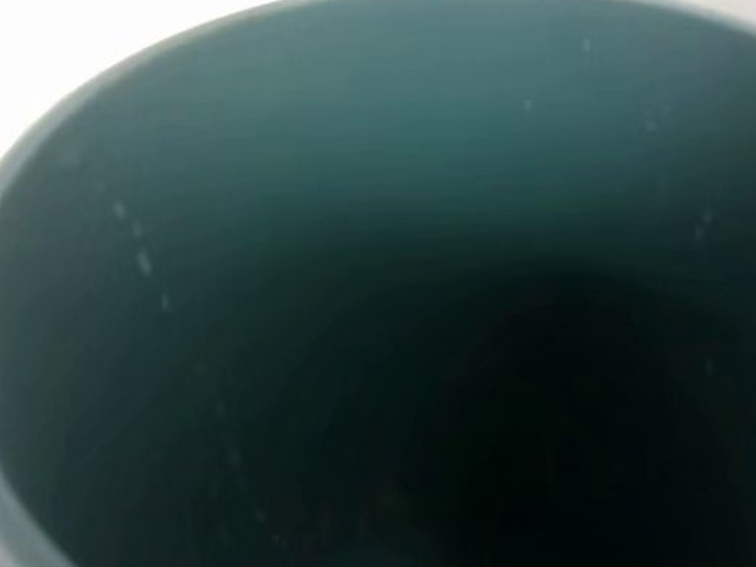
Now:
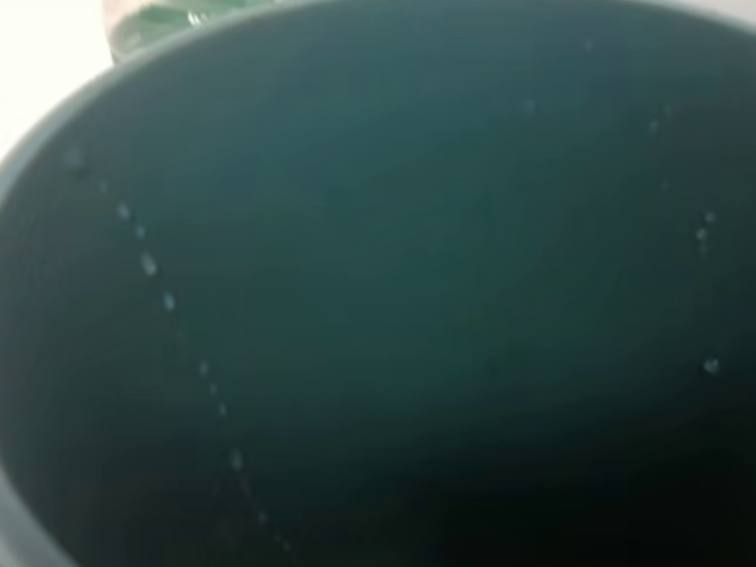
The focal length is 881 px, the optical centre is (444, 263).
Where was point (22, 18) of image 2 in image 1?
out of view
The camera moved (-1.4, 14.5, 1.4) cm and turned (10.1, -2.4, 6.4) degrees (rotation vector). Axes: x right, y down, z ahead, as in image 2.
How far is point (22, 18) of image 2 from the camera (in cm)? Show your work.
Same point in image 1: out of view, so can't triangulate
Estimated depth ≈ 40.5 cm
